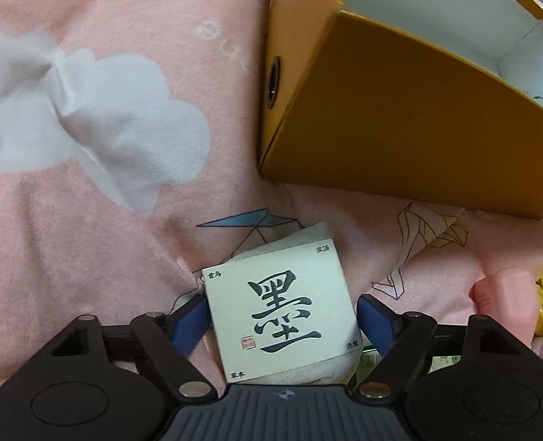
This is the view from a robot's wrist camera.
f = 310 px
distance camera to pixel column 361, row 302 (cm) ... 12.9
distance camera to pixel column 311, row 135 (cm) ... 12.0
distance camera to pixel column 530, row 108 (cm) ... 7.9
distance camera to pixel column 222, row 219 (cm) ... 14.0
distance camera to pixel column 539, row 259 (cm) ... 19.3
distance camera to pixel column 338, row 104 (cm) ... 9.9
